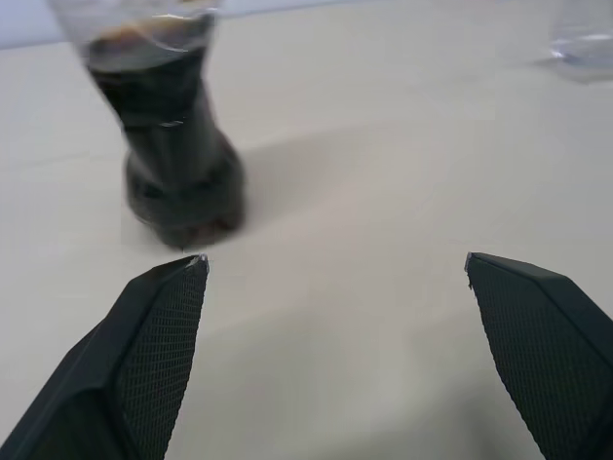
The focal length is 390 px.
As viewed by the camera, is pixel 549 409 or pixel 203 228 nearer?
pixel 549 409

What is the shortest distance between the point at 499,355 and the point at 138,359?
76mm

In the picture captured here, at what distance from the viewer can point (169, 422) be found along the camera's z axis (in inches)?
2.89

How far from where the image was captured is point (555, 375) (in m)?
0.068

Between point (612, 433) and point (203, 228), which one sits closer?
point (612, 433)

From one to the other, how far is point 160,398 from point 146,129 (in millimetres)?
102

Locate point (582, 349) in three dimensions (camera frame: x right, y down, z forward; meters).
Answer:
(0.045, 0.020, 0.062)

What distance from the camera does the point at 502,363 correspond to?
0.280 feet

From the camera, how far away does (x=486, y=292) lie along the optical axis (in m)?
0.094

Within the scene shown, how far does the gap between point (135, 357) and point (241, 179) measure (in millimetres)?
131

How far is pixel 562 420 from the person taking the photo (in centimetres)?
6.6

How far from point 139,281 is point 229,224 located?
0.115 metres

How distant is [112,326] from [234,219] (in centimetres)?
12.9

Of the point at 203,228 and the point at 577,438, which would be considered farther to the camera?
the point at 203,228

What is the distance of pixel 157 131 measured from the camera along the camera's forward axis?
141 millimetres

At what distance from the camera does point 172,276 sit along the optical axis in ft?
0.266

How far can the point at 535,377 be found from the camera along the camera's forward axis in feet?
0.241

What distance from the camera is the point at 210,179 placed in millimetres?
169

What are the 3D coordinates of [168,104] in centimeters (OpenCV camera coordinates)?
(-4.9, -4.4, 13.5)

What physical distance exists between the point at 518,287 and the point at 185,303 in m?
0.073

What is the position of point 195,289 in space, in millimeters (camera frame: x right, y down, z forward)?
(-28, 15, 95)
